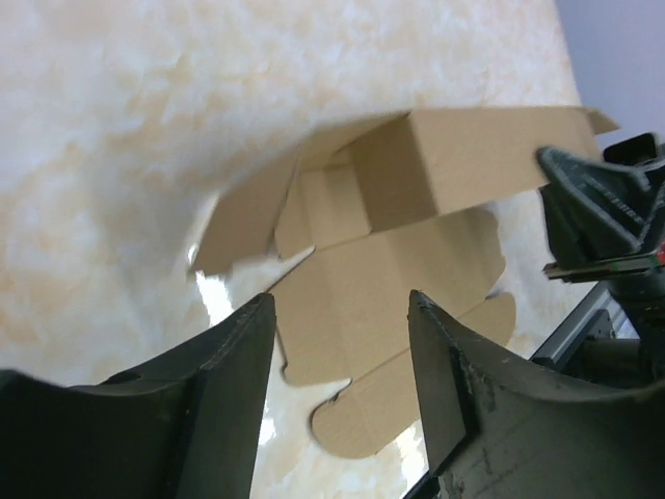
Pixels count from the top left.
what depth is the spot at pixel [237, 301] at
Use a full sentence. Answer: From the lens, the spot at pixel [237, 301] is about 8.8 inches away.
How far is the spot at pixel [461, 163] located from the spot at pixel [630, 18]? Use a full sentence. Answer: The spot at pixel [461, 163] and the spot at pixel [630, 18] sit about 25.1 inches from each other.
nearer the camera? the spot at pixel [461, 163] or the spot at pixel [630, 18]
Use a full sentence. Answer: In this photo, of the spot at pixel [461, 163] and the spot at pixel [630, 18], the one closer to the camera is the spot at pixel [461, 163].
Depth estimate for the spot at pixel [311, 311], please. Use a full sentence. Answer: The camera sees the spot at pixel [311, 311] at a depth of 10.0 inches.
Estimate depth: the spot at pixel [604, 203]. Use a full sentence. Answer: Along the camera's viewing axis, the spot at pixel [604, 203] is 9.9 inches out.
Which of the two, the spot at pixel [180, 371] or the spot at pixel [444, 232], is further from the camera? Use a full sentence. Answer: For the spot at pixel [180, 371] versus the spot at pixel [444, 232], the deeper object is the spot at pixel [444, 232].
What distance separates the spot at pixel [444, 232] from the spot at pixel [237, 301]? Use a full sentence. Answer: Measured point to point, the spot at pixel [444, 232] and the spot at pixel [237, 301] are 7.8 inches apart.
What distance separates the spot at pixel [604, 203] from the spot at pixel [180, 371]? Use a full sentence. Answer: The distance of the spot at pixel [604, 203] from the spot at pixel [180, 371] is about 10.5 inches.
